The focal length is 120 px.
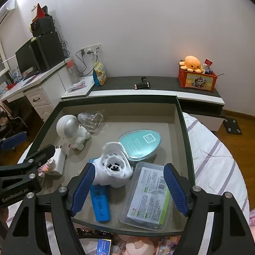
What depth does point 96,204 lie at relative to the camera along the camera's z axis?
0.450 feet

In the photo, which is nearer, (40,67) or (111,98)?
(111,98)

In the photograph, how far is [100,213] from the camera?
12.9 centimetres

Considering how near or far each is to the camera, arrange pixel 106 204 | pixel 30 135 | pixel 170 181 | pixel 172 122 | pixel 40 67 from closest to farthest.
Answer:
pixel 170 181 < pixel 106 204 < pixel 172 122 < pixel 40 67 < pixel 30 135

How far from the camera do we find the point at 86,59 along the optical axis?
1066mm

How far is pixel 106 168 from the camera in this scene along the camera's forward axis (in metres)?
0.145

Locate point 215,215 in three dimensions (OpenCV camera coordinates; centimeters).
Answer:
(6.4, 6.3, 5.2)

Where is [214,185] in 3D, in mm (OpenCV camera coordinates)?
(144, 93, 144)

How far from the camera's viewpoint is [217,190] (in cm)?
13.6

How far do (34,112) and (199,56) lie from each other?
2.677m

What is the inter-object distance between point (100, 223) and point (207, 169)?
193 millimetres

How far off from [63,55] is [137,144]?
1299 millimetres

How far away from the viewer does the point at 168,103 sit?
0.233 metres

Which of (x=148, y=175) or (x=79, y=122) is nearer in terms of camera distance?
(x=148, y=175)

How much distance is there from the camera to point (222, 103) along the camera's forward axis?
744 mm

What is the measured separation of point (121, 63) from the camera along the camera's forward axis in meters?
1.072

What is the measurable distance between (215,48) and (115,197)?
1306 mm
